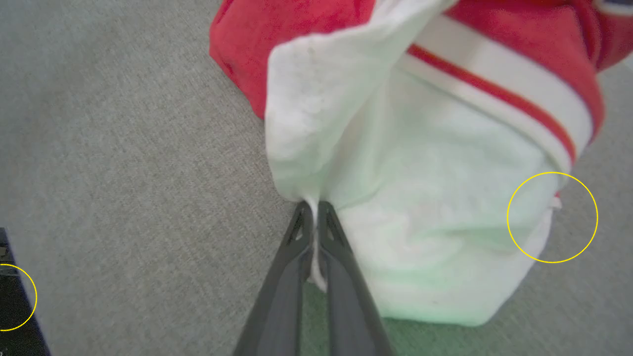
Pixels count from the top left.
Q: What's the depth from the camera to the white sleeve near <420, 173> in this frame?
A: That's 3.6 inches.
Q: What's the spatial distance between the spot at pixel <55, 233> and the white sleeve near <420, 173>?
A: 6.4 inches
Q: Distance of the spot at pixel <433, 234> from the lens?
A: Its depth is about 3.5 inches.
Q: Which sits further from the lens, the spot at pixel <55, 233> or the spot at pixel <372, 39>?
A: I'd go with the spot at pixel <55, 233>.
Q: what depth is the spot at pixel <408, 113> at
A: I'd estimate 3.6 inches.
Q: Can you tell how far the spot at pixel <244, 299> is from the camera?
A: Around 3.6 inches.
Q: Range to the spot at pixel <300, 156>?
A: About 3.1 inches from the camera.
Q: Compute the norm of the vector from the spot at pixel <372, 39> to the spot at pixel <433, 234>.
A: About 2.6 inches apart.
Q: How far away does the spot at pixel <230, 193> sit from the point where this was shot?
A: About 4.1 inches from the camera.
